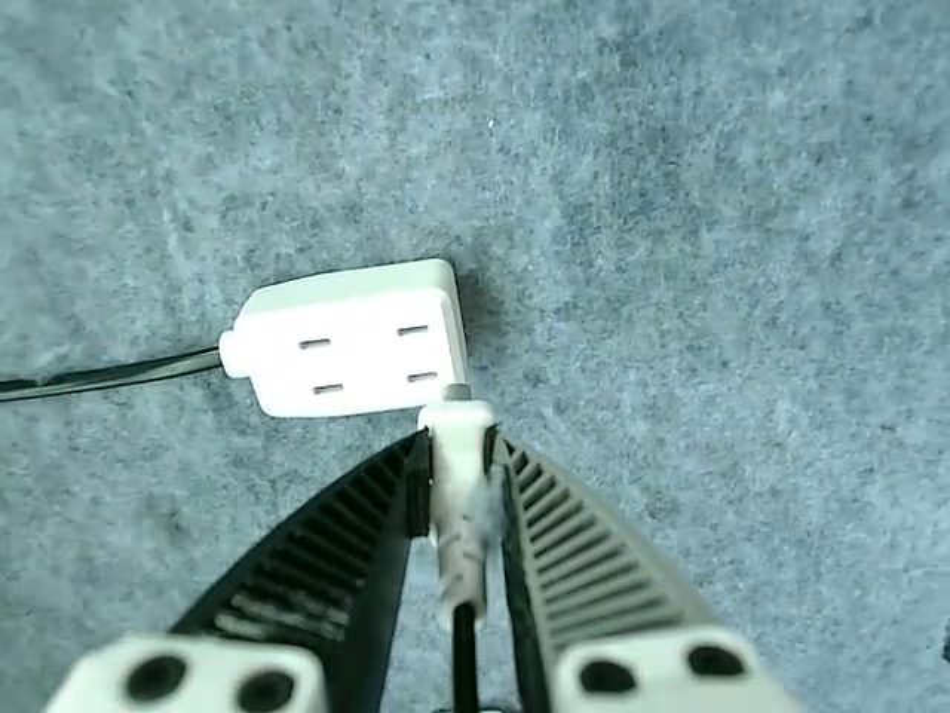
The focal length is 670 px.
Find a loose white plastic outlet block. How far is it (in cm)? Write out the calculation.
Position in the image: (354, 342)
Edges: (222, 360), (462, 328)
Apparent size = √((462 - 222)² + (360 - 328)²) = 242 px
Real size ≈ 5.6 cm
Depth = focal length × real size / apparent size = 670 × 5.6 / 242 = 15.5 cm
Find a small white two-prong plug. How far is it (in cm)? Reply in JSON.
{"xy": [462, 504], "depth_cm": 12.1}
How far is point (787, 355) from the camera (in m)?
0.18
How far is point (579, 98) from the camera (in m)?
0.14
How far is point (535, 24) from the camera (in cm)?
13.6
